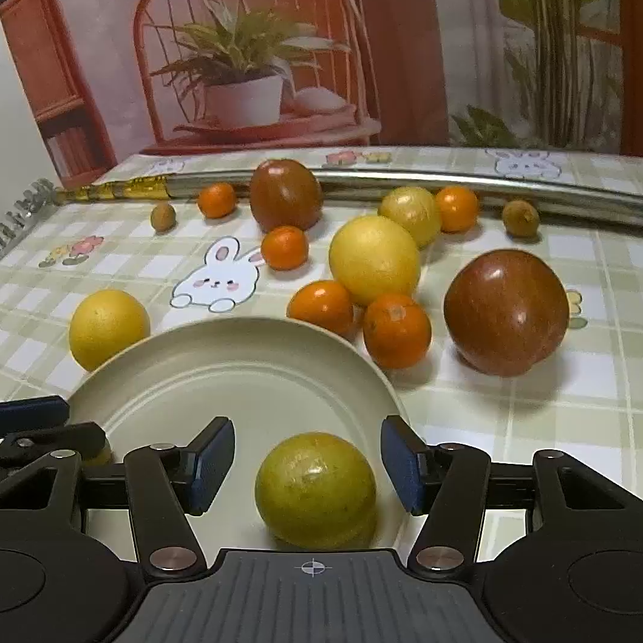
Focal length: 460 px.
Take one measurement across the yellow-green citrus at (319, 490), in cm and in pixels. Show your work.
True span: about 4.5 cm
Edge pixels: (254, 494), (377, 488)
Span in pixels = sqrt((377 - 254)^2 + (494 - 488)^2) = 123 px
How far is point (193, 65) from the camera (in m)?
0.66
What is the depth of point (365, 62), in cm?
60.1
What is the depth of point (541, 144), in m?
0.59
